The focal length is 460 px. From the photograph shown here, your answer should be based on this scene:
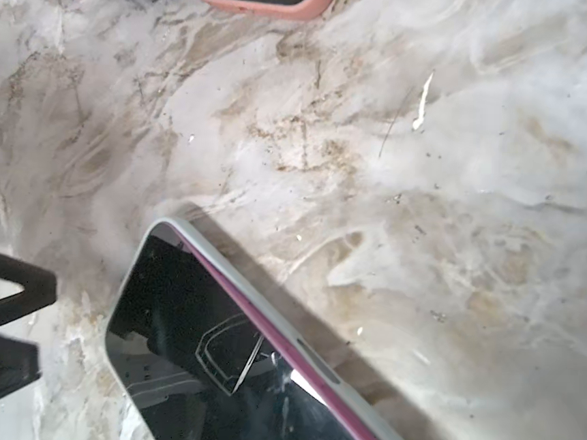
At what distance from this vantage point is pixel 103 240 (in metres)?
0.246

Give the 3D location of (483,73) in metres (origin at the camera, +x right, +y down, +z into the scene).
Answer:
(0.061, -0.044, 0.146)

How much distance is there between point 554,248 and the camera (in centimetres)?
13.0

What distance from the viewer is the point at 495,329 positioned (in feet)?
0.449

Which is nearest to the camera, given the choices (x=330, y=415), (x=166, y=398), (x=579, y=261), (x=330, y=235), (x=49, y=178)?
(x=579, y=261)

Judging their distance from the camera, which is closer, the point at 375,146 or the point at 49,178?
the point at 375,146

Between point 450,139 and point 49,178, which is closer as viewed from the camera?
point 450,139

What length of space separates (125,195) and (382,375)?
15.7cm

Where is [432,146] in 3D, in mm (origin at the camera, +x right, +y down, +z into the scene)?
(47, -23, 153)

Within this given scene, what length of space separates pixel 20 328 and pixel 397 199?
247mm

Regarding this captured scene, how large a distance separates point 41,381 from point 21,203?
0.350 ft

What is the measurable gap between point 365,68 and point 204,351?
119 mm

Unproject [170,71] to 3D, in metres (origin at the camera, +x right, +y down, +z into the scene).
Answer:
(-0.062, -0.071, 0.231)

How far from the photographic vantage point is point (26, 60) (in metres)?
0.314

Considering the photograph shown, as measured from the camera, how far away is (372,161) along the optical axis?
0.164m

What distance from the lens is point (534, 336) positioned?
5.16 inches

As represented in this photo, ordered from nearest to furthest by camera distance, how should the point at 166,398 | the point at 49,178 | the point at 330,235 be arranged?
1. the point at 330,235
2. the point at 166,398
3. the point at 49,178

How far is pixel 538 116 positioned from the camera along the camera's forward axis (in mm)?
136

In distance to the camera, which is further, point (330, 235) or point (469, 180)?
point (330, 235)

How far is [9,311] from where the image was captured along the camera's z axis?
22.4 cm

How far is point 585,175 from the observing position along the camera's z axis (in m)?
0.128

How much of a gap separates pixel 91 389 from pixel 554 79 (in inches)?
9.47

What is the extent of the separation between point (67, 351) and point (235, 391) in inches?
5.13
